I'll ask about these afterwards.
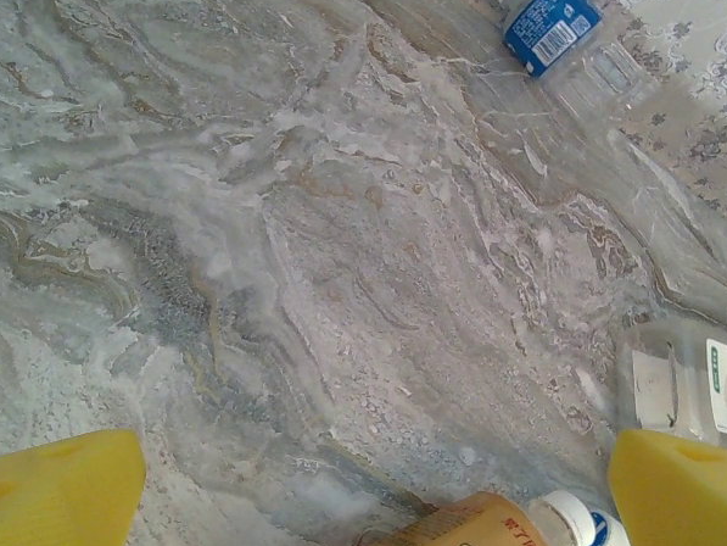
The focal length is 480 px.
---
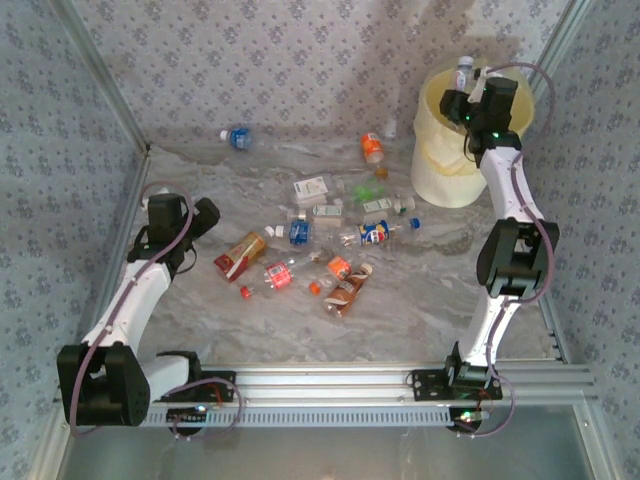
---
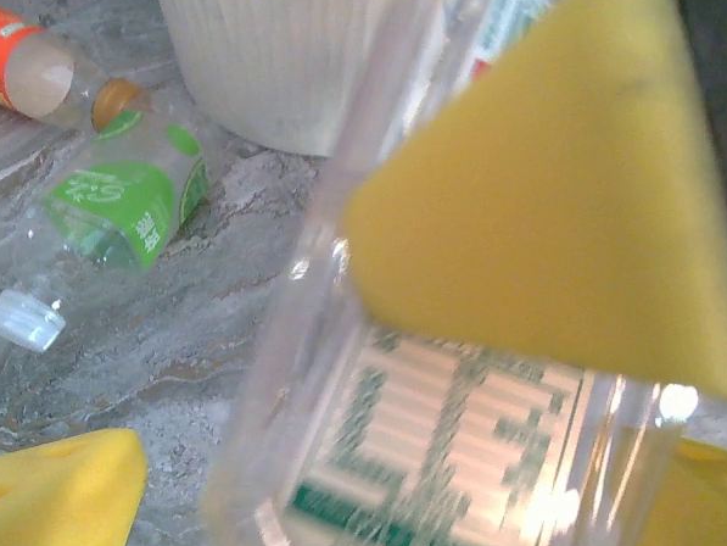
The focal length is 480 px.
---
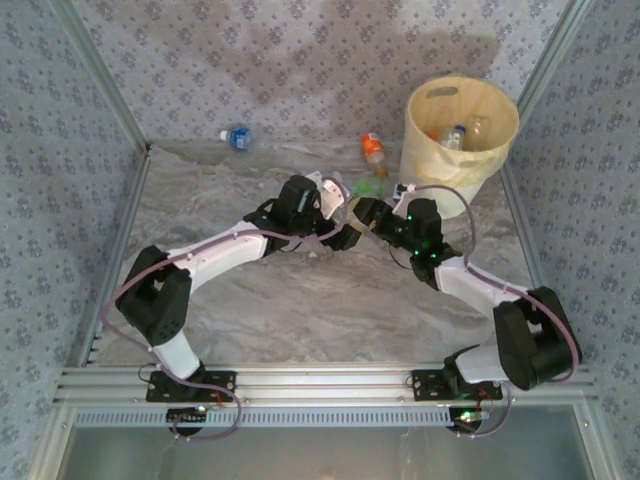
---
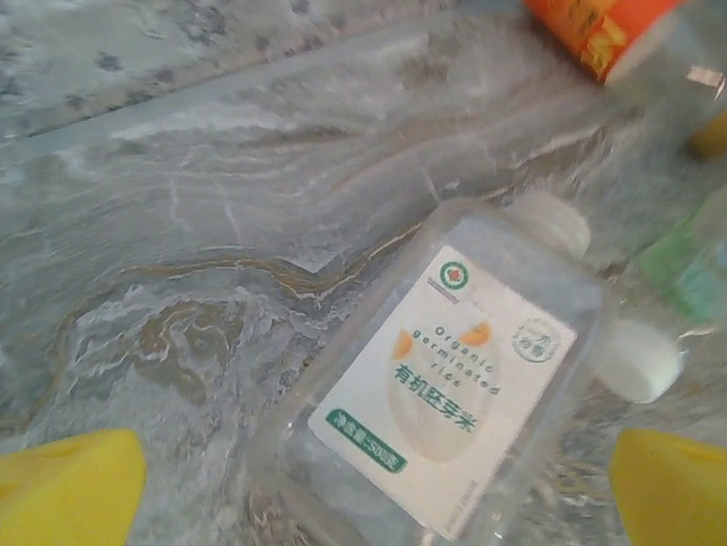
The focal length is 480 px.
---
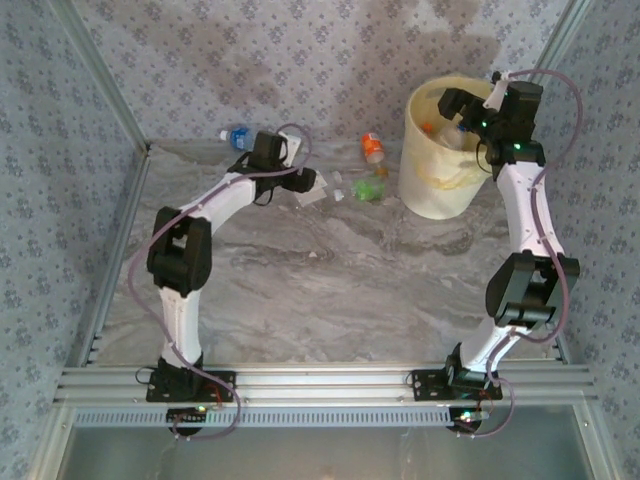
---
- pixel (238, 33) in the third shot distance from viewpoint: 27.0 centimetres
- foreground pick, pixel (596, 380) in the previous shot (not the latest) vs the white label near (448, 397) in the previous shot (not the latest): The white label near (448, 397) in the previous shot (not the latest)
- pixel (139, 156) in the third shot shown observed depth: 26.1 centimetres
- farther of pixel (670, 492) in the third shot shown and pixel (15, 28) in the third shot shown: Pixel (15, 28) in the third shot shown
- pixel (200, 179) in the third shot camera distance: 29.6 centimetres
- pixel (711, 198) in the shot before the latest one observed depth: 21.5 centimetres
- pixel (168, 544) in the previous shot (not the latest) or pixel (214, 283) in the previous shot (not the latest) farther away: Pixel (214, 283) in the previous shot (not the latest)
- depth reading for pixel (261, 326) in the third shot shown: 28.1 centimetres
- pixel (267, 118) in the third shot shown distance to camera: 32.5 centimetres
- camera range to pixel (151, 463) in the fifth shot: 20.3 centimetres
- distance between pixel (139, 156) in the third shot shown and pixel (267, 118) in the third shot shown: 9.5 centimetres
